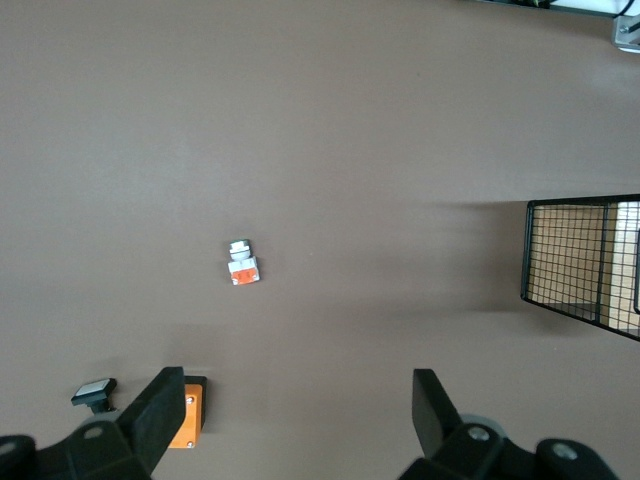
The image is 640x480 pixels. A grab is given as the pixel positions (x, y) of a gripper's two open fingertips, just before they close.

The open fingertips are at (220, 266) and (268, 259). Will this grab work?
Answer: Yes

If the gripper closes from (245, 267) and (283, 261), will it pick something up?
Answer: No

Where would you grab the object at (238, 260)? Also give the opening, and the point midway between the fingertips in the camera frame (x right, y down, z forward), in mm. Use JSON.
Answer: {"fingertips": [[224, 265], [262, 256]], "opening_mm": 57, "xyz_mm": [-117, 25, 571]}

